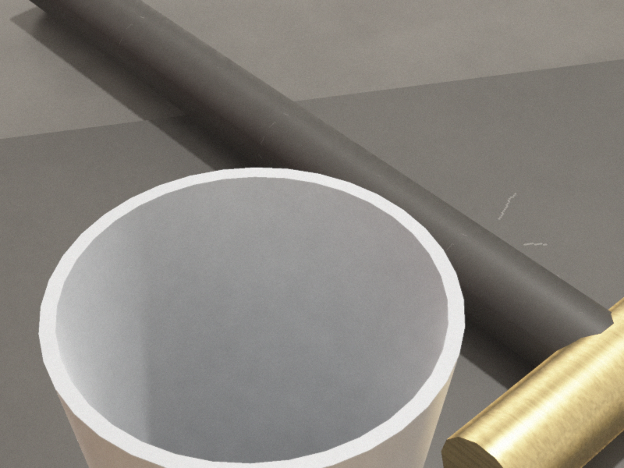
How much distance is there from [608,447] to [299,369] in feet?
0.317

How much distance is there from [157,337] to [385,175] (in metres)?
0.124

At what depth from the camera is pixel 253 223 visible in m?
0.257

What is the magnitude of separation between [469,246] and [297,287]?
0.092 m

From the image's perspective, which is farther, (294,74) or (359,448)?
(294,74)

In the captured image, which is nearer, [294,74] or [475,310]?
[475,310]

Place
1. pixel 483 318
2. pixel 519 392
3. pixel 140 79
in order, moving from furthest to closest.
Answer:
pixel 140 79, pixel 483 318, pixel 519 392

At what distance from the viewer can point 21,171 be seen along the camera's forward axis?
406mm

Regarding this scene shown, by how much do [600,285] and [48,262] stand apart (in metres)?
0.172

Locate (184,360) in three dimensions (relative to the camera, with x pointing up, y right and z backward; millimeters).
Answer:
(-29, -29, -272)

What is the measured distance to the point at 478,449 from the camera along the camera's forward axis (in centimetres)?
29.1

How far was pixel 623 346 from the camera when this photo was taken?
1.027 ft

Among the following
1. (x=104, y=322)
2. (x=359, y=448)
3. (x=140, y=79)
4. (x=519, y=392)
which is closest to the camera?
(x=359, y=448)

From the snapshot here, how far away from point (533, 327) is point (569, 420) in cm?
3.6

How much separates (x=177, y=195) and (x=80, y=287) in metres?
0.029

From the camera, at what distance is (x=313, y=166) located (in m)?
0.375

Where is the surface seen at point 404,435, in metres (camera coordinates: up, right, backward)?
(-0.035, 0.016, -0.204)

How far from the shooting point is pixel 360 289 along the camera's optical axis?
0.257 metres

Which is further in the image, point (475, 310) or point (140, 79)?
point (140, 79)

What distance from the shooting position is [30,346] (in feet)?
1.141

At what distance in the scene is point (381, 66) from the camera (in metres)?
0.453

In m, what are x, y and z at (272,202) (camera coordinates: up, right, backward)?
(0.007, -0.008, -0.253)

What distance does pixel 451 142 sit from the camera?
41.8 centimetres
